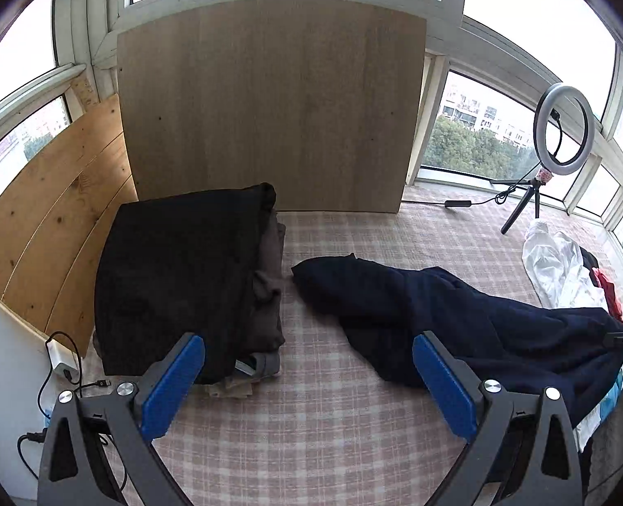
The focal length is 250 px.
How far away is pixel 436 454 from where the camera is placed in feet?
0.731

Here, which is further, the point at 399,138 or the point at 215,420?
the point at 399,138

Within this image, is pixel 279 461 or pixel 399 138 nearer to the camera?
pixel 279 461

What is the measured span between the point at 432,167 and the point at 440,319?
0.503m

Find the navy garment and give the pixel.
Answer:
[456, 309]

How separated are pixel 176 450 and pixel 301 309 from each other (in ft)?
0.902

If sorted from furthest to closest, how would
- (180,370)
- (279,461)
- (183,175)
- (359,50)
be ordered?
(183,175) → (359,50) → (279,461) → (180,370)

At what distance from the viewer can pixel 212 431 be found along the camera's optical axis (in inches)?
9.32

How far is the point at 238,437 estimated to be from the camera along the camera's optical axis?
23.6 cm

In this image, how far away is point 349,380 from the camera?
0.295m

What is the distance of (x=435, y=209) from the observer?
542 millimetres

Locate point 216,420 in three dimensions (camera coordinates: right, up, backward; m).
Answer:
(-0.119, -0.210, -0.247)

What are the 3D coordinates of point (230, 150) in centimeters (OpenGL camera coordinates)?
(-14.5, 18.4, -40.9)

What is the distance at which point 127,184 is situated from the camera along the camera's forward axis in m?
0.416

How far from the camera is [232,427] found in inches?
9.60

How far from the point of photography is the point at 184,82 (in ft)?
1.032

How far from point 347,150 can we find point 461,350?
37.3 cm

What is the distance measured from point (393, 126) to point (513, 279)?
1.358ft
